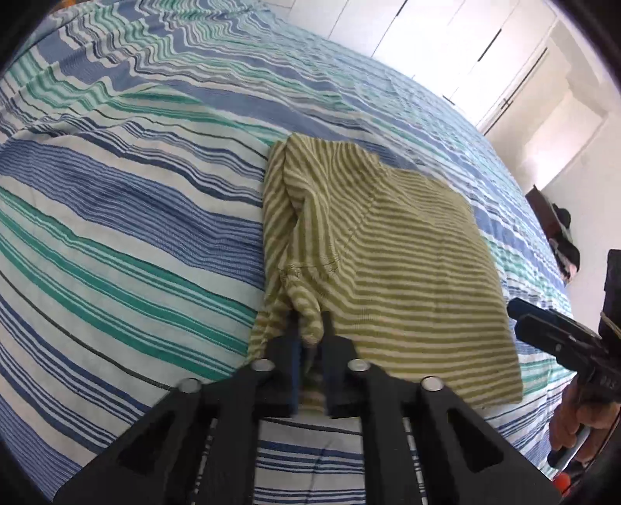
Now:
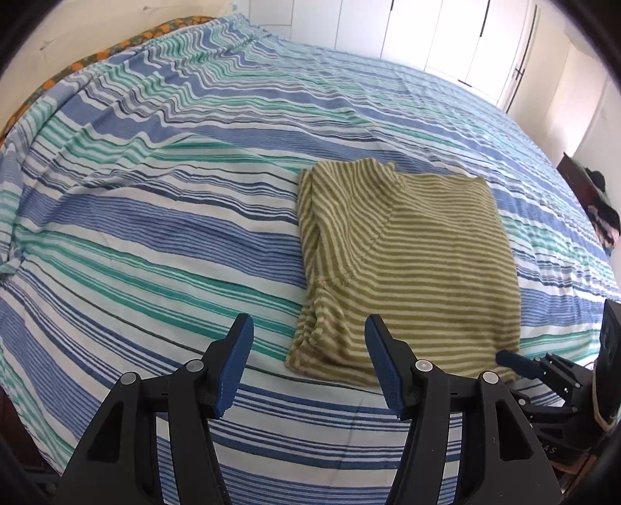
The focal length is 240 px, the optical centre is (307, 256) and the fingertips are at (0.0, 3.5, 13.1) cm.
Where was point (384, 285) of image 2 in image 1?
[364, 286]
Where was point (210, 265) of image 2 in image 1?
[144, 246]
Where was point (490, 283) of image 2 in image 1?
[479, 289]
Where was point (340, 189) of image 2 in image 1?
[319, 165]
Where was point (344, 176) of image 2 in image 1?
[322, 154]
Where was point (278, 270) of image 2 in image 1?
[229, 263]
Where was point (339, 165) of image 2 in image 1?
[317, 142]
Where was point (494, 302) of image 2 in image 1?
[486, 310]
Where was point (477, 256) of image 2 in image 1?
[464, 261]
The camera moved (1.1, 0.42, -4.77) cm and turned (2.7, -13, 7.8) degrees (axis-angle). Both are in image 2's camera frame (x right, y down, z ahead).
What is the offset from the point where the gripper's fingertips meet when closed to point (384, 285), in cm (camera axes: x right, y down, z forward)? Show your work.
In image 1: (364, 286)
Lens distortion: small
Without the rotation = (364, 286) rotated by (-2.7, 13, -7.8) degrees = (431, 288)
Parallax in x = 431 − 384 = 47 px
Pixels from centre = 431 − 307 = 124 px
Depth = (focal length × move right − pixels from centre × move ahead) ÷ parallax = (240 × 1.1 − 124 × (-4.77)) ÷ 47 = (264 − (-591.48)) ÷ 47 = 855.48 ÷ 47 = 18.2 cm
Right of the camera ≈ 6.0 cm
Down from the camera ≈ 2.3 cm
From the fingertips = (right, down, depth) − fingertips = (6.0, 2.3, 18.2) − (0.0, 3.5, 13.1) = (6.0, -1.2, 5.1) cm
Is that point where the fingertips would close? no
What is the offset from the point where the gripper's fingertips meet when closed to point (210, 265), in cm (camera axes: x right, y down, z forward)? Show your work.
In image 1: (144, 246)
Lens distortion: too large to triangulate
Estimated depth ≈ 19.2 cm
Right of the camera ≈ -8.3 cm
Down from the camera ≈ 0.7 cm
From the fingertips = (right, down, depth) − fingertips = (-8.3, 0.7, 19.2) − (0.0, 3.5, 13.1) = (-8.3, -2.8, 6.1) cm
Is that point where the fingertips would close? no
